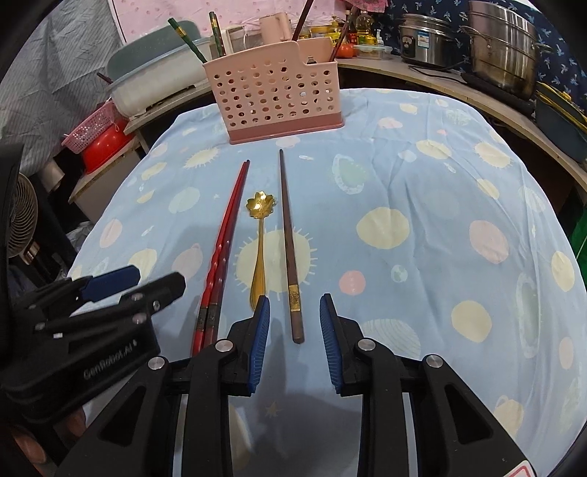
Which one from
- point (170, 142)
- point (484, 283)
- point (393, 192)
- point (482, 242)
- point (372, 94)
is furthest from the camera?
point (170, 142)

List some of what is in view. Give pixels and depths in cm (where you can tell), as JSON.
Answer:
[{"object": "gold flower-bowl spoon", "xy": [259, 239], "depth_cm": 19.6}, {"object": "rice cooker", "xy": [426, 40]}, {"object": "pink perforated utensil holder", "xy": [273, 97], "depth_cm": 26.9}, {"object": "fan", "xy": [18, 220]}]

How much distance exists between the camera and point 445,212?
0.18m

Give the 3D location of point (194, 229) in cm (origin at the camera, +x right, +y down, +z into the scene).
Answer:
(-10.4, -1.8, 22.0)

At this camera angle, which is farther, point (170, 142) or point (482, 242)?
point (170, 142)

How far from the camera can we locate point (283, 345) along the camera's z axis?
0.14 m

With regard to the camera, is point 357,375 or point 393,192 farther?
point 393,192

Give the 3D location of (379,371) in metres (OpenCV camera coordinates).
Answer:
(0.028, 0.041, 0.064)

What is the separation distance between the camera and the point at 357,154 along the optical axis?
251 millimetres

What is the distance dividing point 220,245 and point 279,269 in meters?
0.06

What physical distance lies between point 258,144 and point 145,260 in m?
0.22

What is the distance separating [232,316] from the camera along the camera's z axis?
153mm

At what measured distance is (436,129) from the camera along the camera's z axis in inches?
10.62

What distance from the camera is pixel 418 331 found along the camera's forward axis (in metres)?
0.12

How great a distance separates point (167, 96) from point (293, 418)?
0.91 metres

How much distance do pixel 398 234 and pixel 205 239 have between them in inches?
6.86

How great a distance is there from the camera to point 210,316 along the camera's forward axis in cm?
15.1

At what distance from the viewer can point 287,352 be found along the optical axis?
13.2 centimetres
